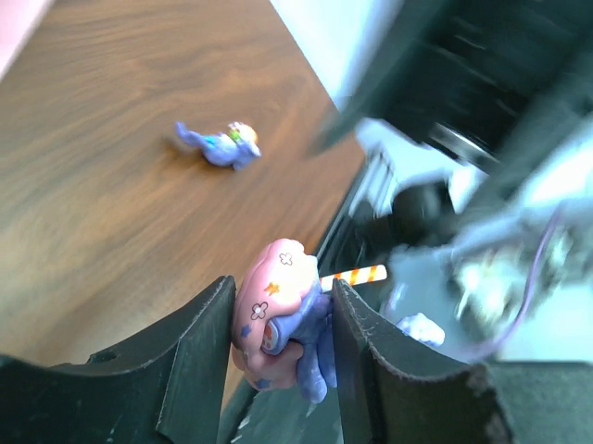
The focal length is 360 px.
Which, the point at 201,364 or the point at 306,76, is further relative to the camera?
the point at 306,76

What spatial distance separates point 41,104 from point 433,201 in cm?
40.9

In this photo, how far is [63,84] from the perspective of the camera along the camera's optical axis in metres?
0.282

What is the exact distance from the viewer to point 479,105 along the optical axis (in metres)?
0.189

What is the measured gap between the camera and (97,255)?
0.257 meters

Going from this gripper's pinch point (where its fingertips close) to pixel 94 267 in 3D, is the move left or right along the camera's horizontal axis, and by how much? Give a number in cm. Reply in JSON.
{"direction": "left", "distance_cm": 13.8}

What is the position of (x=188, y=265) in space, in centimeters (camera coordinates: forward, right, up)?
(31.3, -9.9, -3.5)

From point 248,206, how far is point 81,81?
18.9 centimetres

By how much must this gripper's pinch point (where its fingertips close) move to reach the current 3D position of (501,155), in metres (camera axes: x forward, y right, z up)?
(0.008, 0.095, 0.055)

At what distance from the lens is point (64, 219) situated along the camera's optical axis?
0.248 m

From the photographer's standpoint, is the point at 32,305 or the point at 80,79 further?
the point at 80,79

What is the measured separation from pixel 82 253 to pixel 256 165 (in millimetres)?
229

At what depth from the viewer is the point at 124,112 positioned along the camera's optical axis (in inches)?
12.49

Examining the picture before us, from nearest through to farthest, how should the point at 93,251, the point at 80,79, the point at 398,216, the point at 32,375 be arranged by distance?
the point at 32,375
the point at 93,251
the point at 80,79
the point at 398,216

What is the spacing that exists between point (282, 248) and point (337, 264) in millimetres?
349

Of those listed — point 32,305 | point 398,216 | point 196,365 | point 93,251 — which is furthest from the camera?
point 398,216

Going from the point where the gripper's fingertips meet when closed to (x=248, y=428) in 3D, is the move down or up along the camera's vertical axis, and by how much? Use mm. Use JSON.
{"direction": "down", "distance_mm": 144}

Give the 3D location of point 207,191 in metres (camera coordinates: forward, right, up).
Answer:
(0.360, -0.095, 0.034)

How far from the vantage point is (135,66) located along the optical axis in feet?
1.134

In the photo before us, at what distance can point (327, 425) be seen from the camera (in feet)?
0.201

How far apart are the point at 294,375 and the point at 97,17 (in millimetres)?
369

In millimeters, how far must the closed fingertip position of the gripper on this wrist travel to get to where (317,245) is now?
328

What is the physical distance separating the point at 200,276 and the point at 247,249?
0.069 meters

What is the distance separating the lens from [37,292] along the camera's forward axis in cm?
22.1

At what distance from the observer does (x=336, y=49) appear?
693 mm

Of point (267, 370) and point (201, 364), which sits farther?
point (267, 370)

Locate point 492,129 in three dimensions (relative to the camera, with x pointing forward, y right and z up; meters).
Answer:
(0.194, 0.103, 0.052)
